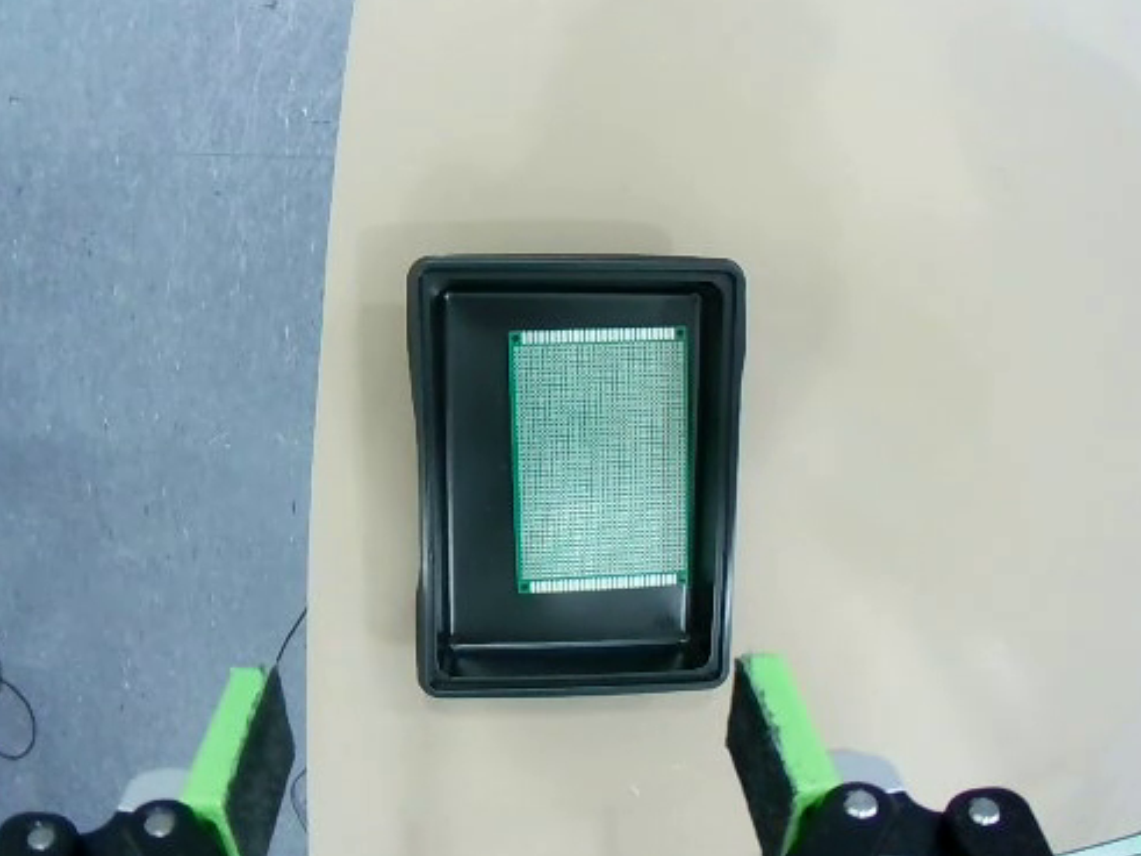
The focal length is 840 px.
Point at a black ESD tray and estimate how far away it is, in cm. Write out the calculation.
Position in the image: (491, 638)
Edges: (576, 257), (576, 692)
Apparent size = 692 - 257 = 435 px
Actual size ≈ 18.7 cm
Distance from the camera = focal length * actual size / apparent size = 840 * 18.7 / 435 = 36.1 cm
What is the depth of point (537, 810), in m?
0.399
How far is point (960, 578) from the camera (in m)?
0.392
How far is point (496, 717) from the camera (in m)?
0.391
